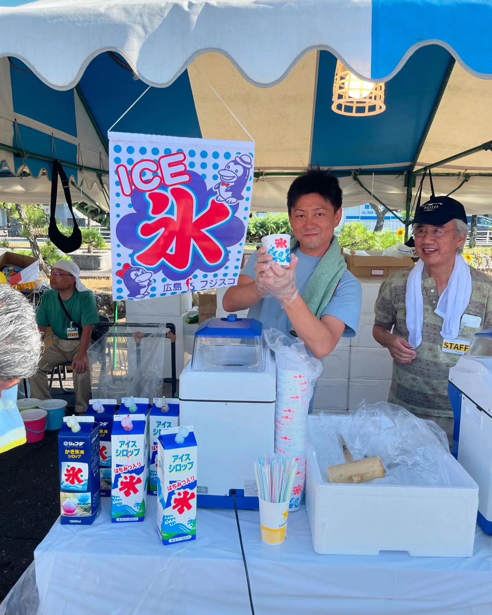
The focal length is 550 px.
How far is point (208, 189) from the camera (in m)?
1.50
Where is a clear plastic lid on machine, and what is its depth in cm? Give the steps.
Location: (229, 345)
Endpoints: (193, 348), (264, 344)
Size in the image = √((264 − 193)² + (348 − 344)²) = 71 px
True size ≈ 19.9 cm
Depth = focal length × true size / size in the image = 550 × 19.9 / 71 = 154.2 cm
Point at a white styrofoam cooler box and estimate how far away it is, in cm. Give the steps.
Location: (390, 515)
Endpoints: (305, 507), (475, 521)
Size in the image = √((475 − 305)² + (521 − 507)²) = 171 px
True size ≈ 38.7 cm
Depth = focal length × true size / size in the image = 550 × 38.7 / 171 = 124.5 cm
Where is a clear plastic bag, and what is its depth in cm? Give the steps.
Location: (293, 402)
Endpoints: (286, 335), (297, 508)
Size in the image = √((297 − 286)² + (508 − 335)²) = 173 px
True size ≈ 43.5 cm
Depth = focal length × true size / size in the image = 550 × 43.5 / 173 = 138.3 cm
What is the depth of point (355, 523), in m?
1.24
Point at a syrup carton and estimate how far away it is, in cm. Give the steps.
Location: (177, 484)
Endpoints: (176, 541), (177, 427)
Size in the image = √((177 − 176)² + (541 − 427)²) = 114 px
True size ≈ 26.0 cm
Depth = focal length × true size / size in the image = 550 × 26.0 / 114 = 125.4 cm
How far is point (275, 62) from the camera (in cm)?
136.9
